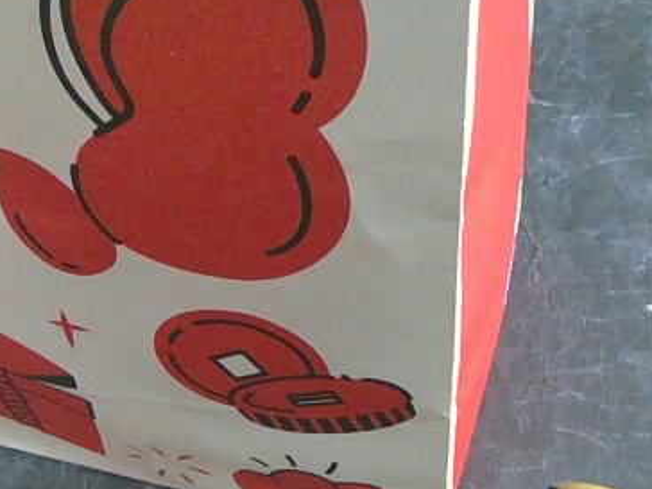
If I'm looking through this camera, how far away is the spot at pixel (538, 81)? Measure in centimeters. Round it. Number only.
32
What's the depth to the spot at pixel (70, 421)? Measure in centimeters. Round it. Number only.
18
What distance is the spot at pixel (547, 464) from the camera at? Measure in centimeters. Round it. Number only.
19
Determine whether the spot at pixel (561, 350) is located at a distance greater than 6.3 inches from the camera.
yes
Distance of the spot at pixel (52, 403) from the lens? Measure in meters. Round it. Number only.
0.18
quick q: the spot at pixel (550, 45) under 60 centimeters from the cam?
yes
